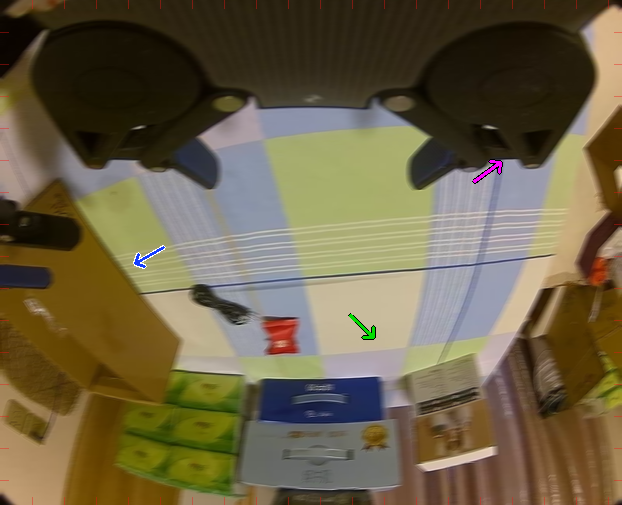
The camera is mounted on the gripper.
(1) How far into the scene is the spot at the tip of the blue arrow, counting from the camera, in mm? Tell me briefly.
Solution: About 345 mm from the camera.
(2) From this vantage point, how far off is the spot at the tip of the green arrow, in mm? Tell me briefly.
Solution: Roughly 423 mm.
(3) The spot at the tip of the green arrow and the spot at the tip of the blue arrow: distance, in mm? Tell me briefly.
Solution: About 363 mm, straight-line.
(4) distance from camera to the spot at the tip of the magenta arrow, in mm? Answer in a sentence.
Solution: It's roughly 231 mm from the lens.
